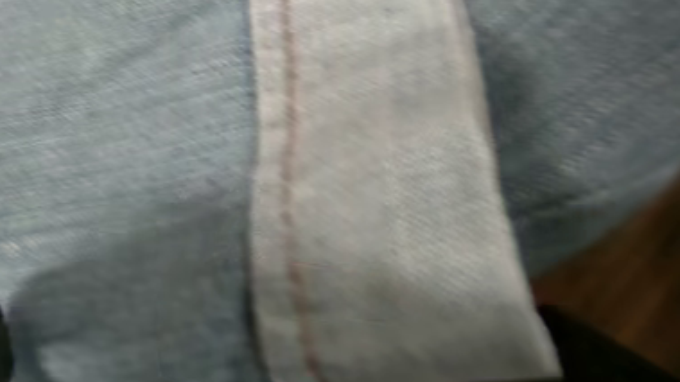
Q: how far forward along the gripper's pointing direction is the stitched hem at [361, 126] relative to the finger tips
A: 19 millimeters
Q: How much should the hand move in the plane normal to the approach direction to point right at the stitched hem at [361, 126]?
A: Right by 16 millimeters, up by 28 millimeters
